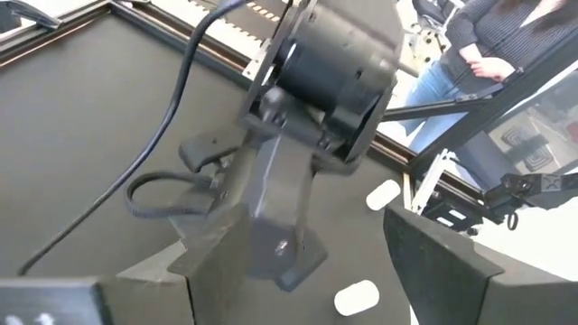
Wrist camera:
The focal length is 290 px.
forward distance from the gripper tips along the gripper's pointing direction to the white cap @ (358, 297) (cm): 20.2
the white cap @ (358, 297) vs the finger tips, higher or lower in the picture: lower
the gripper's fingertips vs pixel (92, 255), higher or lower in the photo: higher
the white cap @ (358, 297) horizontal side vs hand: right
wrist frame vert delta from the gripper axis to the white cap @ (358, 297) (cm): 23.7 down
